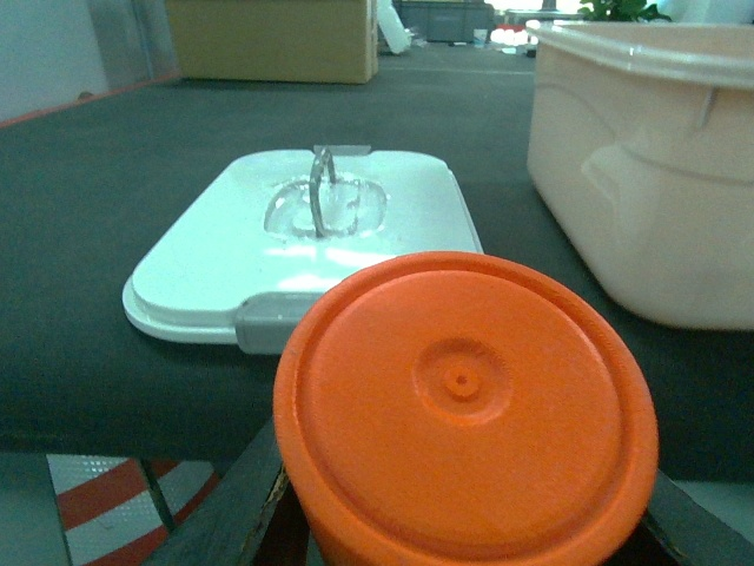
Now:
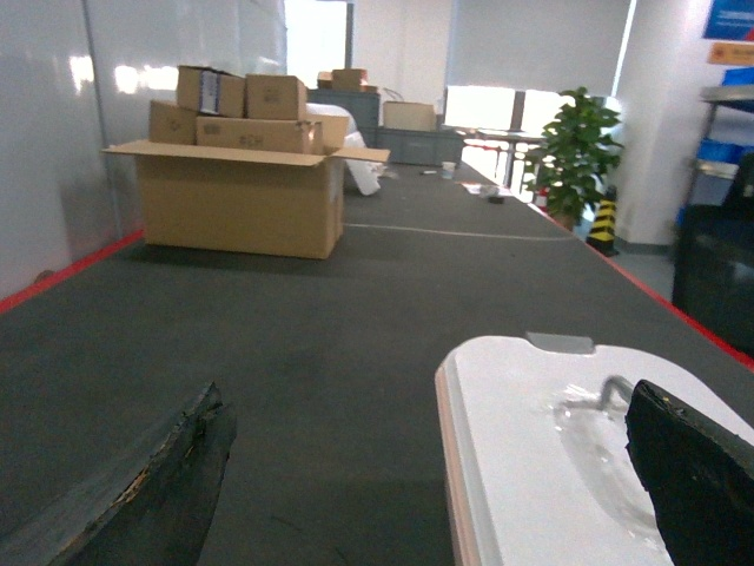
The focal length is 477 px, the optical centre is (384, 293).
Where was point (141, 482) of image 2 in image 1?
on the gripper
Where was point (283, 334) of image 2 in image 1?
[332, 119]
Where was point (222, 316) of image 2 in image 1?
[268, 111]
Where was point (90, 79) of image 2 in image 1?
out of view
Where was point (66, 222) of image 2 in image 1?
[99, 43]
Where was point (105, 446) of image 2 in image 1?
[177, 169]
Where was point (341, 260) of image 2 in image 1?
[379, 84]
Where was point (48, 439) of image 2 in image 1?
[122, 167]
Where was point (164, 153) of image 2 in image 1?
out of view
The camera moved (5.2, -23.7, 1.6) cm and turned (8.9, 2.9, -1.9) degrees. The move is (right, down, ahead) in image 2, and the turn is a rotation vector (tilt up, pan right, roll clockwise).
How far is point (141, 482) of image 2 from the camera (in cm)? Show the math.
Match in image 1: it moves with the camera, so can't triangulate
Depth by eye ≈ 7.0 cm
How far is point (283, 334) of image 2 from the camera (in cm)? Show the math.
Match in image 1: (332, 119)
Lens distortion: small
Corrected for the turn = (332, 119) rotated by (-8.9, -2.9, 1.9) degrees = (315, 196)
Parallax in y = 196 - 334 = -138 px
Pixels from centre = 196 - 293 = -97 px
Depth = (focal length * move down - pixels from centre * move ahead) / parallax = (477 * (-23.7) - (-97) * 1.6) / (-138) = (-11304.9 - (-155.2)) / (-138) = -11149.7 / (-138) = 80.8 cm
